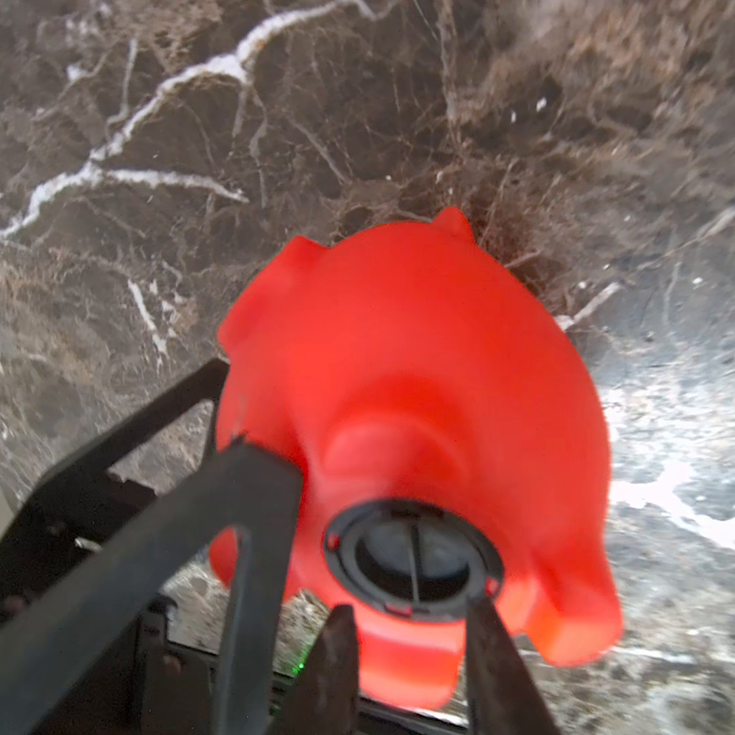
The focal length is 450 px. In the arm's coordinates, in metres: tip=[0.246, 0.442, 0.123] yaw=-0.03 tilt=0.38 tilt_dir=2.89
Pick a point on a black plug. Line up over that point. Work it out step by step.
Black plug: pixel (414, 559)
Going straight down, the gripper lands at: (431, 585)
Offset right in the image ≈ -0.003 m
Offset up in the image ≈ 0.007 m
Image right, in the arm's axes = (cos(yaw), sin(yaw)) = (cos(-0.03), sin(-0.03)) = (1.000, -0.030)
Image up, in the arm's axes = (-sin(yaw), cos(yaw)) = (0.030, 1.000)
Move = offset right × image right + offset up × image up = -0.003 × (1.000, -0.030) + 0.007 × (0.030, 1.000) = (-0.003, 0.007) m
Target = tip + move = (0.246, 0.442) + (-0.003, 0.007) = (0.243, 0.449) m
Distance to move = √((-0.003)² + 0.007²) = 0.008 m
Lined up before moving (within 0.02 m)? 0.008 < 0.02, so yes
